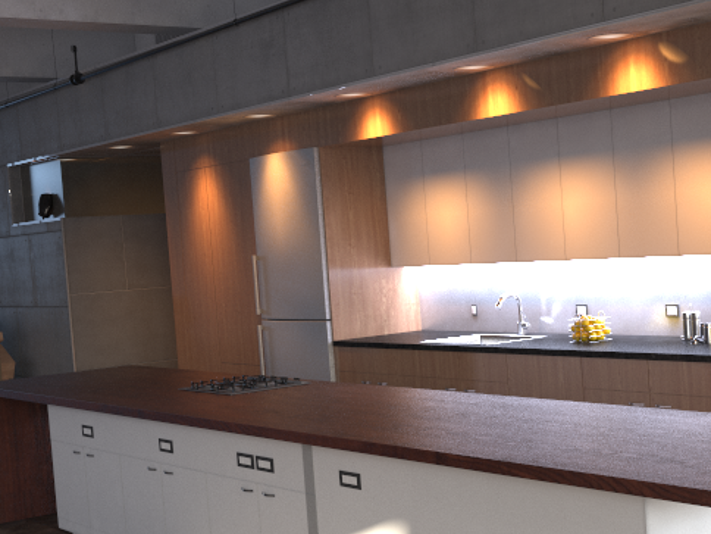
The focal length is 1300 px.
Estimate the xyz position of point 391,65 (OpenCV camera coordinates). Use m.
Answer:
(0.22, -1.19, 7.80)

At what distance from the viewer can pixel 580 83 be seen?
7.15m

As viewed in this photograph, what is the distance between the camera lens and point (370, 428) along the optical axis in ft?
17.8

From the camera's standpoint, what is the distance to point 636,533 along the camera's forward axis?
4.04 m

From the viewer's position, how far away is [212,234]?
10.9m

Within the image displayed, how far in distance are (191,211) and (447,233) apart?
2863mm

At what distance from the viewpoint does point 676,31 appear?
6529 millimetres

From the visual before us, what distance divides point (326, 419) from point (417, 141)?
155 inches

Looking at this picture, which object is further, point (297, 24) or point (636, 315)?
point (297, 24)

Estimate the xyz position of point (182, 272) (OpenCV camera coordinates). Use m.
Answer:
(-1.46, 0.05, 11.43)

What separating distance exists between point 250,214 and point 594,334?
355 cm

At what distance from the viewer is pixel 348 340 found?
941 cm

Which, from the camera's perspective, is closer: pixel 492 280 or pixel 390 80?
pixel 390 80

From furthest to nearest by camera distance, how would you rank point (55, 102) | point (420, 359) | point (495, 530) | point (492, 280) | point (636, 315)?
point (55, 102)
point (492, 280)
point (420, 359)
point (636, 315)
point (495, 530)

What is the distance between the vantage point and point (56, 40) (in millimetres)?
12791

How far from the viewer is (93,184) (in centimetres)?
1266

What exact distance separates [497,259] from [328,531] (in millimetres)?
3485

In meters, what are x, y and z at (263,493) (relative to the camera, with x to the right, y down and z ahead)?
(-0.41, 1.04, 6.04)

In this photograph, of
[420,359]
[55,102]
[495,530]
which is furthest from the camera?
[55,102]

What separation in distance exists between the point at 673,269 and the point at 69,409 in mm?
3697

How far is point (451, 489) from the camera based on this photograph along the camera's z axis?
4.86 m

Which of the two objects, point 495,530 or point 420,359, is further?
point 420,359

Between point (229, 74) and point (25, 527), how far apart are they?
3.39 meters
